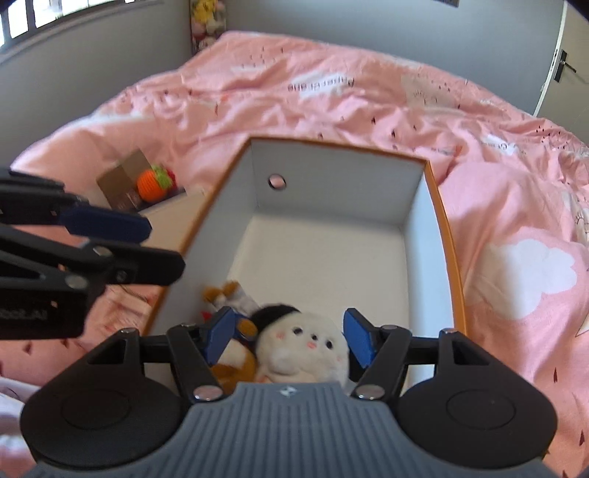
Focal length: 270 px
Would the box seen at column 331, row 177 be more than 0.21 m from the camera in this shot? -> yep
Would the spot at column 187, row 98 be more than 1 m from the camera in this shot? -> nope
Would the spot at column 71, row 133 be more than 0.1 m from the camera in this shot? -> yep
